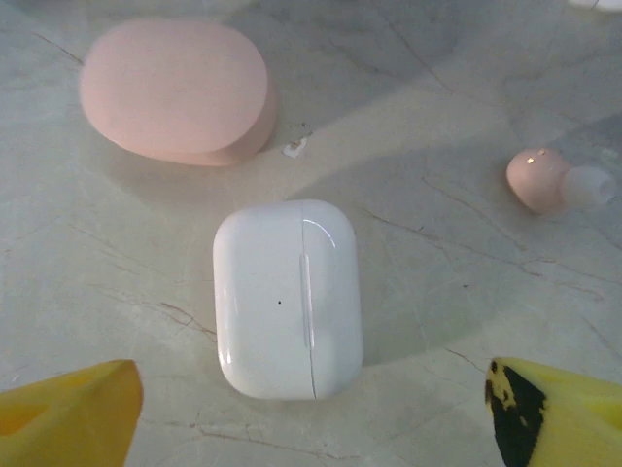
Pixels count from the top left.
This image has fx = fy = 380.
Question: Planning a pinch grasp: is the closed white charging case located at x=289, y=297 narrower than the 0.09 m finger gap? (Y/N)
Answer: Y.

Question: Please tell me the depth of the closed pink case located at x=175, y=90 as seen from the camera.
Answer: About 0.113 m.

Question: Give me the direct distance from the closed pink case located at x=175, y=90 to the pale pink earbud located at x=539, y=178.
Answer: About 0.110 m.

